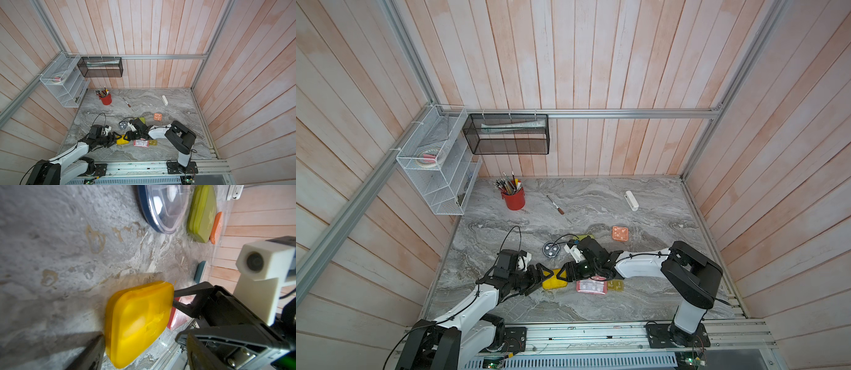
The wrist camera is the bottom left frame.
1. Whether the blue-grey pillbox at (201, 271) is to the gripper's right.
yes
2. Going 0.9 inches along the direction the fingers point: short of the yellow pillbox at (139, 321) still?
no
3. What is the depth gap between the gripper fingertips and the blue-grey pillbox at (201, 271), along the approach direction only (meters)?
0.209 meters
